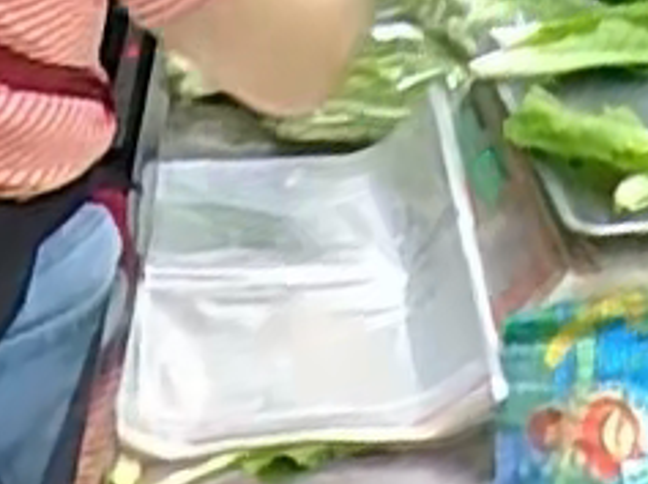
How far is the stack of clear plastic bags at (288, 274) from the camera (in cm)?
114.5
